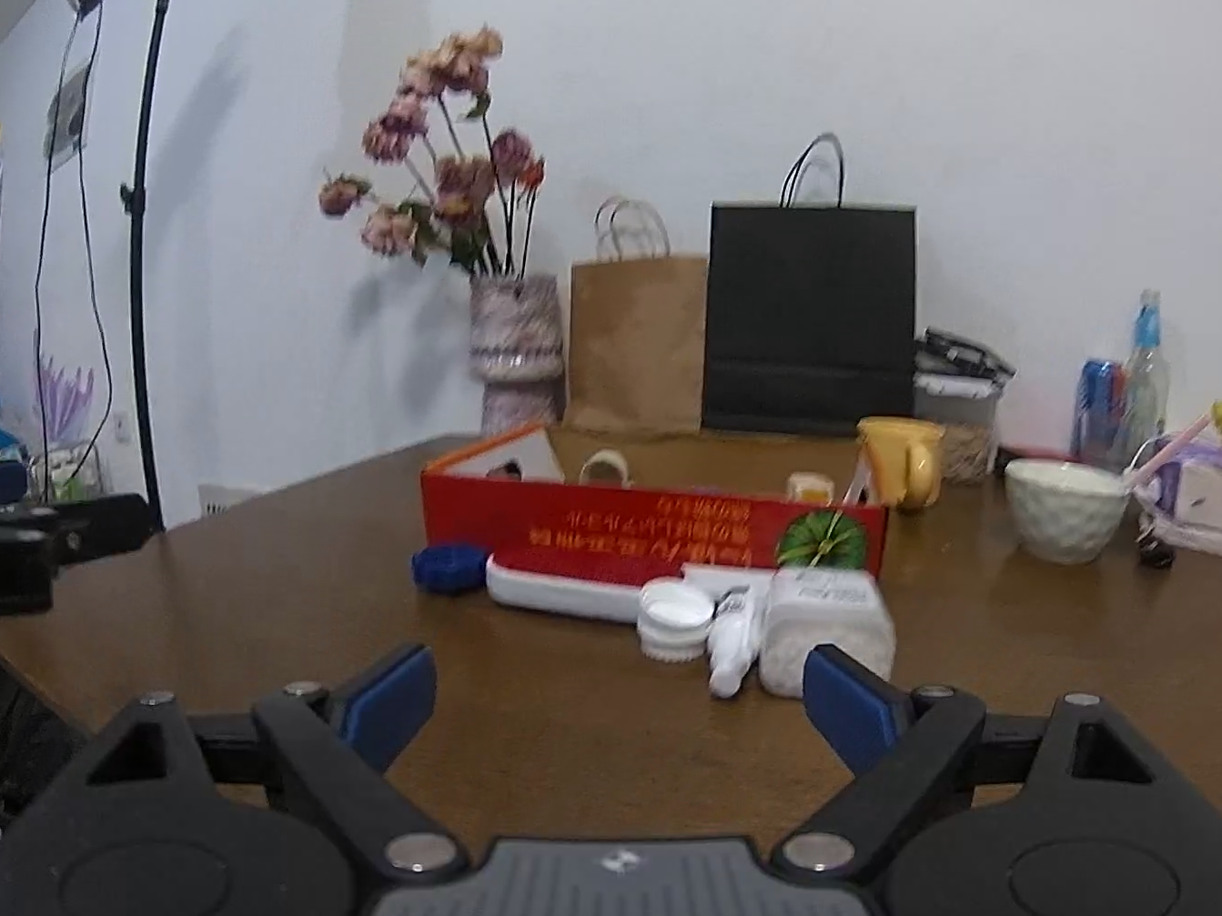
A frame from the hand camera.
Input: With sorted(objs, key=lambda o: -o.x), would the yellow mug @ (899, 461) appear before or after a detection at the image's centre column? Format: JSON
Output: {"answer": "before"}
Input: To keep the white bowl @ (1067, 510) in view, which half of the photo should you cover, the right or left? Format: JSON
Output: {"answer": "left"}
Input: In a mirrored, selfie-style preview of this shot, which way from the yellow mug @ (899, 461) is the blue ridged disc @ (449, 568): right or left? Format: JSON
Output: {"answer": "right"}
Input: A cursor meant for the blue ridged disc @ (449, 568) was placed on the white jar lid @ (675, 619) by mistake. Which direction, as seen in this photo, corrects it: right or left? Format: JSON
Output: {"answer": "left"}
